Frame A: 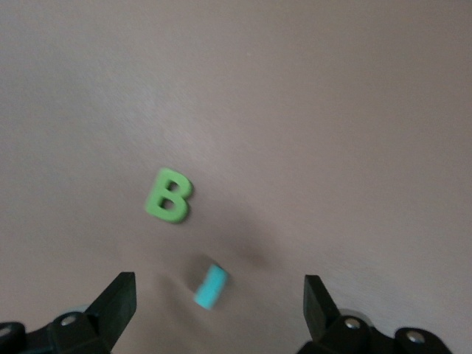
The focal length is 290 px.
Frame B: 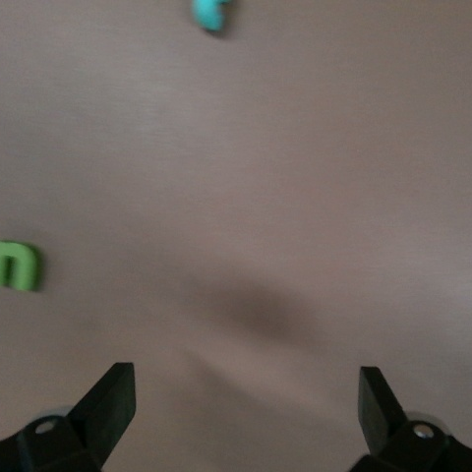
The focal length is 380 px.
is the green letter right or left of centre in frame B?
Left
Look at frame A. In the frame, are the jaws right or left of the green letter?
Right
